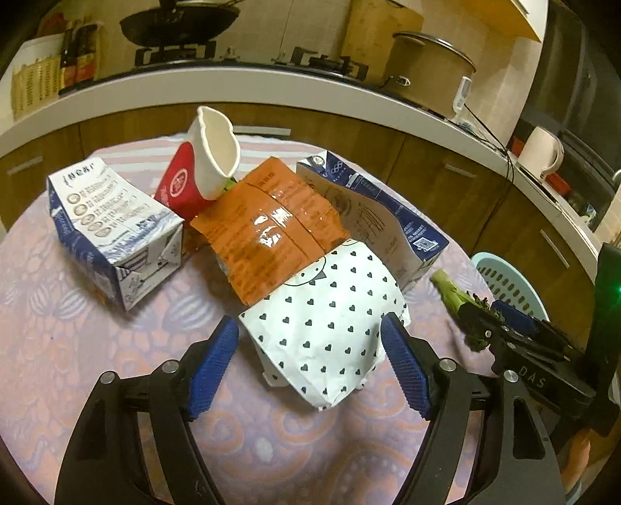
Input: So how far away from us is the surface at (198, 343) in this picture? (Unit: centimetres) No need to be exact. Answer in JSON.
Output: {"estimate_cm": 9}
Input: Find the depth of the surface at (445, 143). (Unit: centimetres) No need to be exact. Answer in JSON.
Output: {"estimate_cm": 40}
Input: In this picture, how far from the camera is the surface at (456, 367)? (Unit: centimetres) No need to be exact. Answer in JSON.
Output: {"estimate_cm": 7}
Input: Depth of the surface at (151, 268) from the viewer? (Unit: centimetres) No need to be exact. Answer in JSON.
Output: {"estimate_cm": 11}
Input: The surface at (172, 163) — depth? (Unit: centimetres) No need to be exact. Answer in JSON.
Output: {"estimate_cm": 15}
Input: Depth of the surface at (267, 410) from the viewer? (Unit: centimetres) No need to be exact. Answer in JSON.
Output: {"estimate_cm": 10}
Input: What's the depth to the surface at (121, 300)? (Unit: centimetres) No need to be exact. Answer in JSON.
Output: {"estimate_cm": 9}
